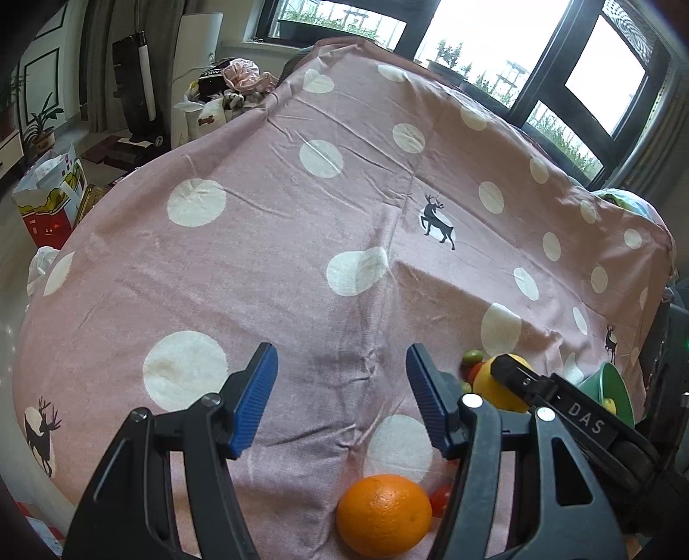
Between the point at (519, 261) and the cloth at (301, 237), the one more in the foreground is the cloth at (301, 237).
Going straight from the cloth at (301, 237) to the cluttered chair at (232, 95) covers 42.3cm.
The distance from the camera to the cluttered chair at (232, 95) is 42.1cm.
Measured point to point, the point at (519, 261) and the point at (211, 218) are 49.3cm apart.
